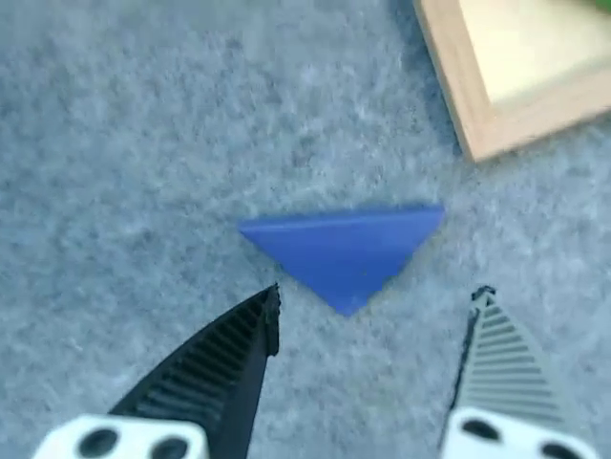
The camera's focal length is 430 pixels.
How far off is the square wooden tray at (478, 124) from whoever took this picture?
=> Around 12.3 centimetres
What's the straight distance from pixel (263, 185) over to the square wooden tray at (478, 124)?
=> Around 6.8 centimetres
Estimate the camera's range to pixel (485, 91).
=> Around 12.0 centimetres
